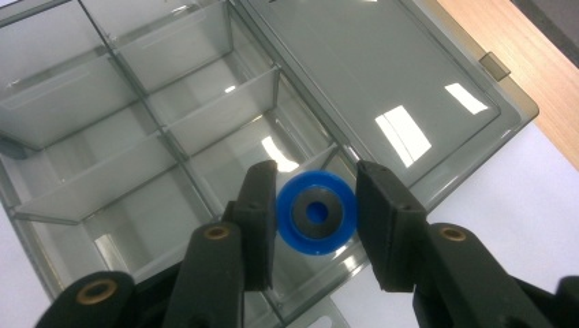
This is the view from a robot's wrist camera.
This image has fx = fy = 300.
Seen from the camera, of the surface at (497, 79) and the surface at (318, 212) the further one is the surface at (497, 79).
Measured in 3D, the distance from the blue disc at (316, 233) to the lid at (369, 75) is 139 mm.
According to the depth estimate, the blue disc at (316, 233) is 88 mm from the camera.
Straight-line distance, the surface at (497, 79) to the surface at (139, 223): 239 mm.
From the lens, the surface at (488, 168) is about 187 mm away.
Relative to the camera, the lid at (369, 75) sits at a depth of 195 mm.
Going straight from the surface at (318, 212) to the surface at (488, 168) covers 153 mm.
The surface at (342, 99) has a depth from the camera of 188 mm.
